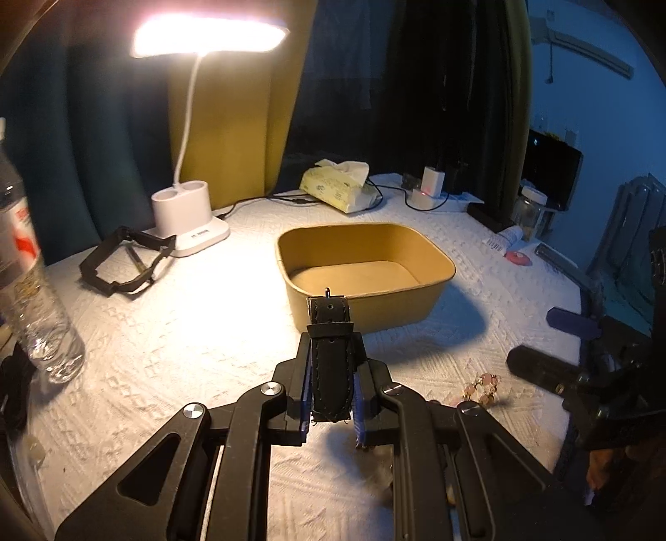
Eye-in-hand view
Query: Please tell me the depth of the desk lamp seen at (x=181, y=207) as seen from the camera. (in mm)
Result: 304 mm
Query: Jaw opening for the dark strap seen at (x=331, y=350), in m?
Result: 0.016 m
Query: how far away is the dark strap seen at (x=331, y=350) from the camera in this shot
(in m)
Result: 0.095 m
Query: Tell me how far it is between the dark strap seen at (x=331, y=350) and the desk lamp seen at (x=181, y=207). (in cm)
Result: 31.6 cm
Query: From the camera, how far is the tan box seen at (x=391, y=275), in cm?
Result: 29.5 cm
